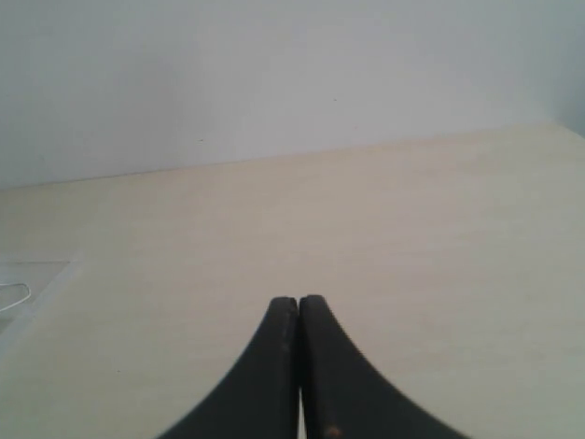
1. Guess how far the case near (x=36, y=269) is from the lens. Answer in a sentence.
Along the camera's viewing axis, the case near (x=36, y=269) is 51.1 cm out.
2. Report the depth value at the spot at pixel (x=494, y=148). Answer in a sentence.
The spot at pixel (x=494, y=148) has a depth from the camera of 64.9 cm.
3. how far between the spot at pixel (x=71, y=317) and the case near (x=36, y=269)
Answer in a sentence.
The distance separating the spot at pixel (x=71, y=317) and the case near (x=36, y=269) is roughly 11.0 cm.
4. Estimate how far from the lens the spot at pixel (x=353, y=244) is. Answer in a sentence.
The spot at pixel (x=353, y=244) is at a depth of 49.0 cm.
5. What's the camera depth reading for the spot at pixel (x=71, y=317)? Answer in a sentence.
Measured from the camera, the spot at pixel (x=71, y=317) is 43.8 cm away.
6. Which has the lower depth value, the spot at pixel (x=383, y=387) or the spot at pixel (x=72, y=60)? Answer in a sentence.
In the comparison between the spot at pixel (x=383, y=387) and the spot at pixel (x=72, y=60), the closer to the camera is the spot at pixel (x=383, y=387).
7. What distance separates the spot at pixel (x=175, y=364) from the camera? Answer in a sentence.
The depth of the spot at pixel (x=175, y=364) is 37.7 cm.
8. does the spot at pixel (x=59, y=97) sit further than 100 cm away from the lens
No.
